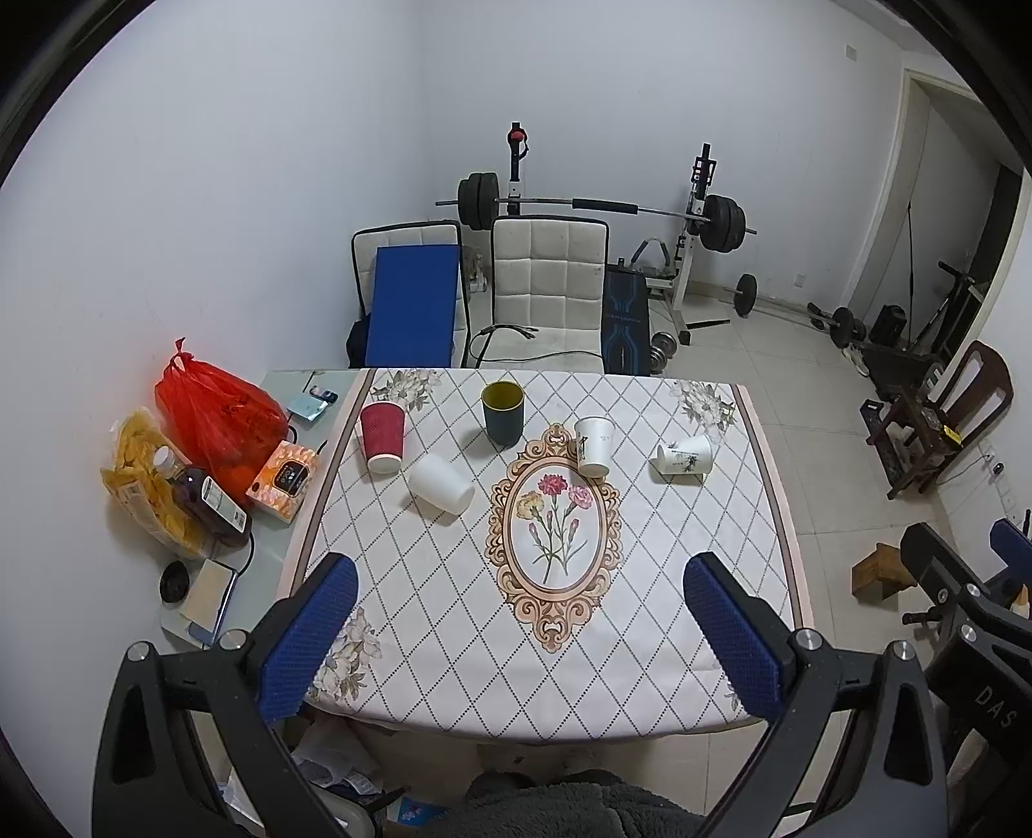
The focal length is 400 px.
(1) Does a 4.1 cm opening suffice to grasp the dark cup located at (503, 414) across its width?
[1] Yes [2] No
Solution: [2]
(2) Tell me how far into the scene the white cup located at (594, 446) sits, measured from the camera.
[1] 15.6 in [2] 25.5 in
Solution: [2]
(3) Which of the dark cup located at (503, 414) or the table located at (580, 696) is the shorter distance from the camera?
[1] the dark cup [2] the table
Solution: [2]
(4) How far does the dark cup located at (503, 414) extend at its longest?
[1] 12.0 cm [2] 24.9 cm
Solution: [1]
